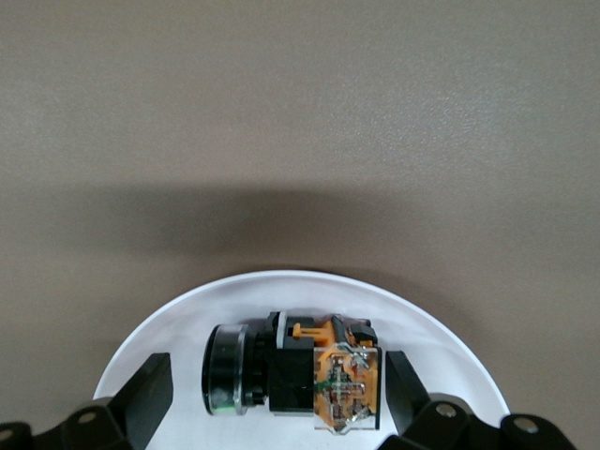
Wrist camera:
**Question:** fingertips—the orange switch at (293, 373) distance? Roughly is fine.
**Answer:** From the fingertips, the distance to the orange switch at (293, 373) comes to 3 cm.

